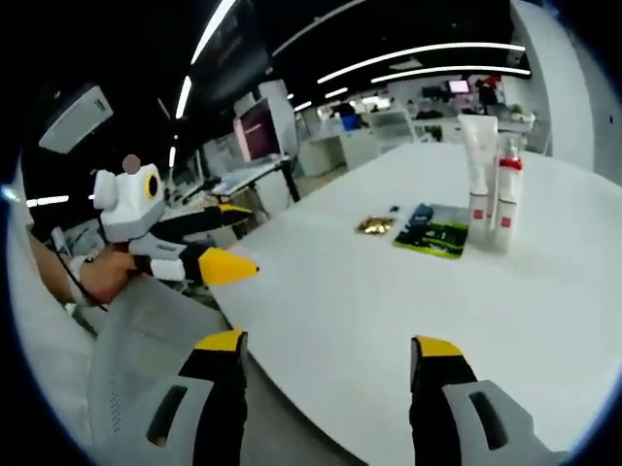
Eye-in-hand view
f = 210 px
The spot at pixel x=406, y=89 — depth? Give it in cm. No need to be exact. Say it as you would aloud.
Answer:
Three hundred sixty-two centimetres
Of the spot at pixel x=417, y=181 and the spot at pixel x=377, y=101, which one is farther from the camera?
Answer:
The spot at pixel x=377, y=101
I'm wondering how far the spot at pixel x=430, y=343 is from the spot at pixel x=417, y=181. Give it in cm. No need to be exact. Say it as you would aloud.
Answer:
Fifty-two centimetres
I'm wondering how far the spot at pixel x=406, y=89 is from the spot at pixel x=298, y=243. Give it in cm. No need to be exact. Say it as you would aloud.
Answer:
Five hundred twenty-eight centimetres
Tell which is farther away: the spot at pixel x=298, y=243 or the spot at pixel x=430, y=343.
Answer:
The spot at pixel x=298, y=243
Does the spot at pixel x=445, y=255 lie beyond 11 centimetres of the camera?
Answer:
Yes
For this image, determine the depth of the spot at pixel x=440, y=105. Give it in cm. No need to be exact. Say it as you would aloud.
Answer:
Three hundred two centimetres
